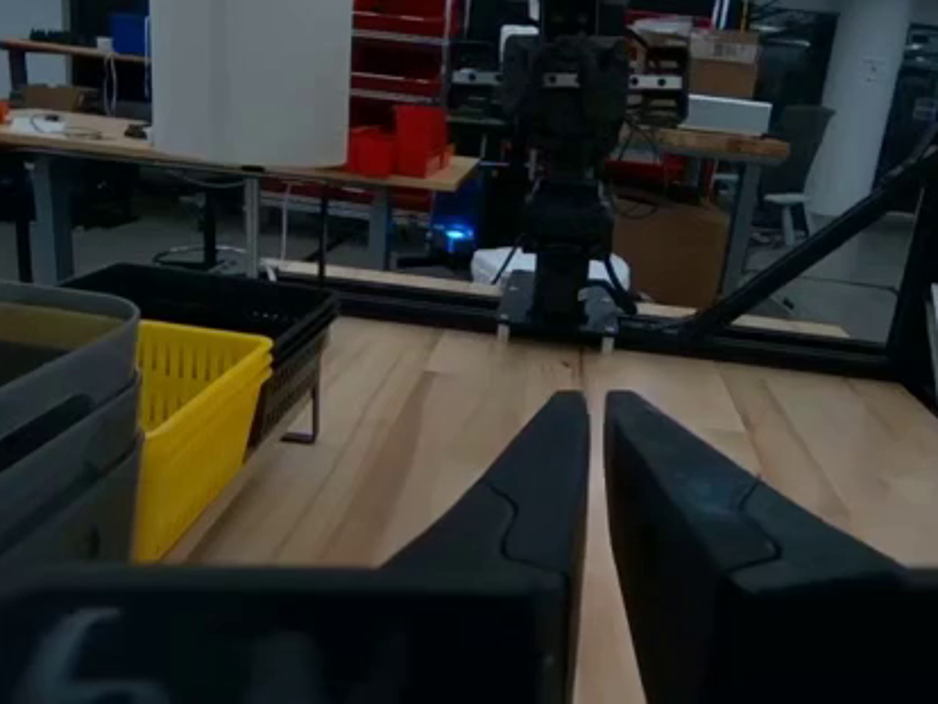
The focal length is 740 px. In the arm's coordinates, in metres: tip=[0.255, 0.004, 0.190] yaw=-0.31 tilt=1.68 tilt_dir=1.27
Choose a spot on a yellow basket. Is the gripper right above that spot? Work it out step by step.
Yellow basket: pixel (186, 469)
Spot straight below the gripper: below the image
Offset right in the image ≈ -0.146 m
Offset up in the image ≈ 0.179 m
Image right, in the arm's axes = (cos(yaw), sin(yaw)) = (cos(-0.31), sin(-0.31)) = (0.952, -0.305)
Image up, in the arm's axes = (-sin(yaw), cos(yaw)) = (0.305, 0.952)
Move = offset right × image right + offset up × image up = -0.146 × (0.952, -0.305) + 0.179 × (0.305, 0.952) = (-0.084, 0.215) m
New position = tip + move = (0.255, 0.004) + (-0.084, 0.215) = (0.171, 0.219) m
Length of the move = √((-0.084)² + 0.215²) = 0.231 m
Lined up (within 0.02 m)? 0.231 ≥ 0.02, so no
